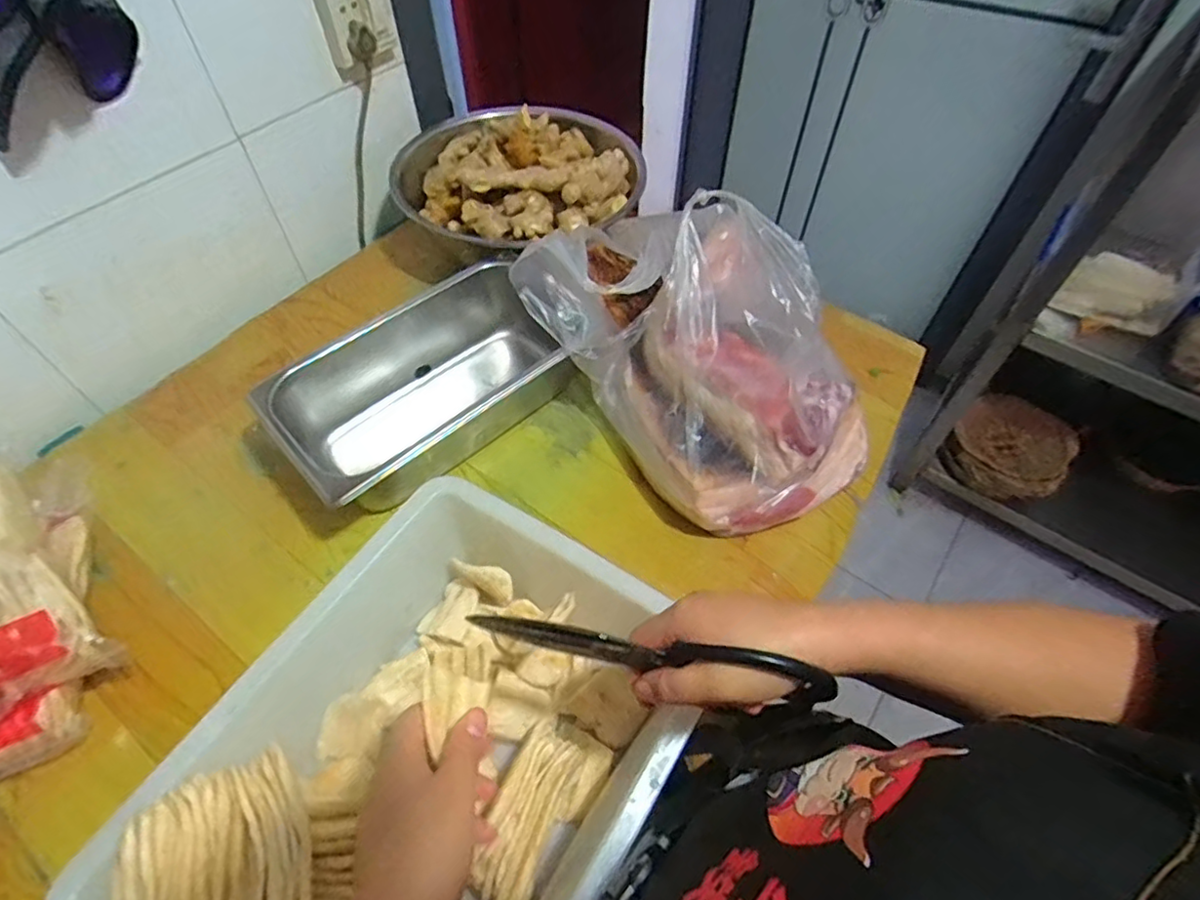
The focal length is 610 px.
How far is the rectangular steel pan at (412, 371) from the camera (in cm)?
65.9
